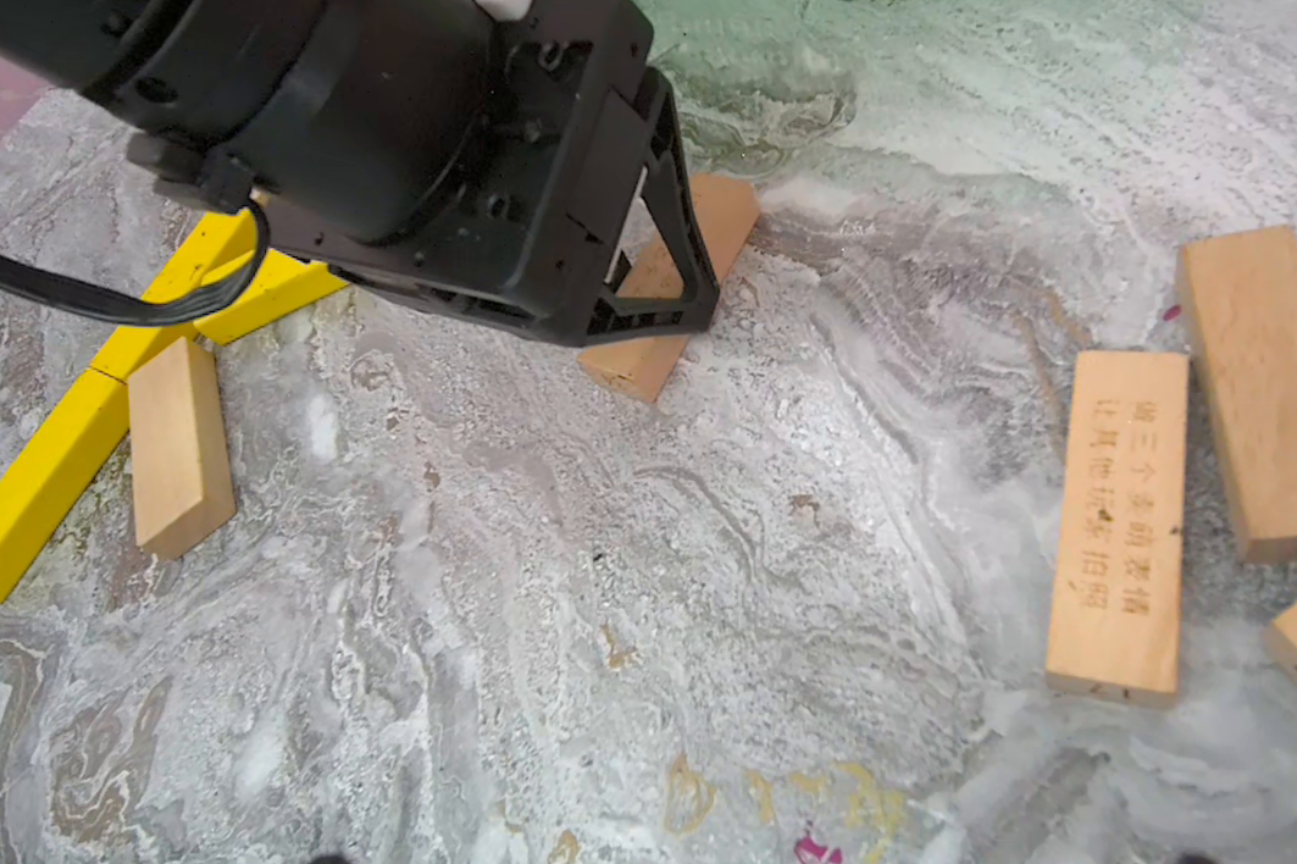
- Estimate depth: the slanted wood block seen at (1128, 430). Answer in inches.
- 7.5in
